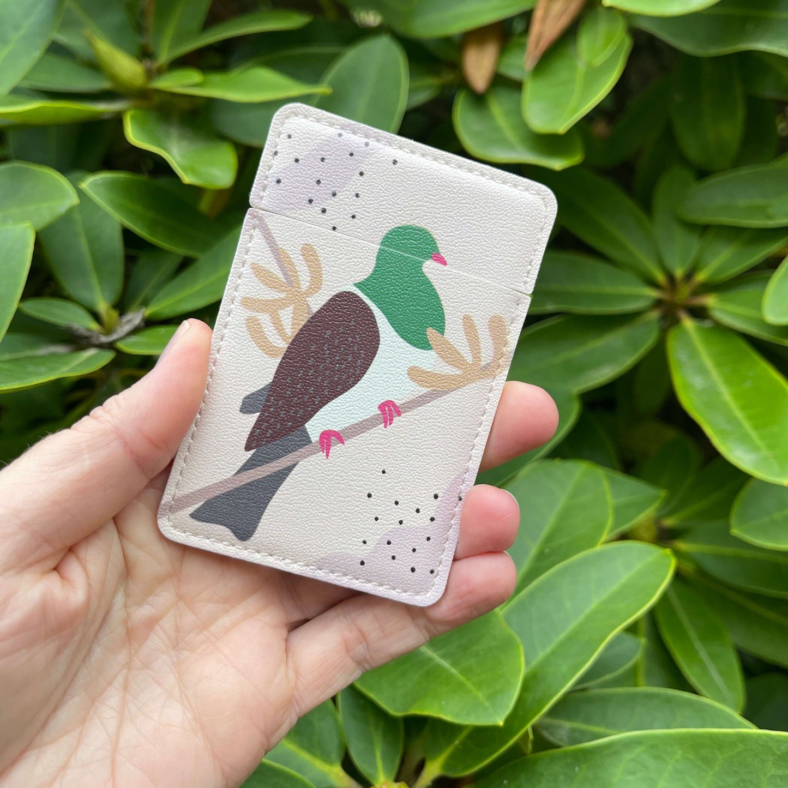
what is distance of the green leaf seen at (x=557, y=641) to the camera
It's roughly 26.8 cm from the lens.
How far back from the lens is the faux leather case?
The depth is 26.5 cm.
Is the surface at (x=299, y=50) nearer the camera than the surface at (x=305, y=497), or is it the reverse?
Should be the surface at (x=305, y=497).
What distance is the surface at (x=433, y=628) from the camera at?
Close to 26.7 cm.
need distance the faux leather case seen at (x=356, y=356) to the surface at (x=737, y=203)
roughly 11.8 cm
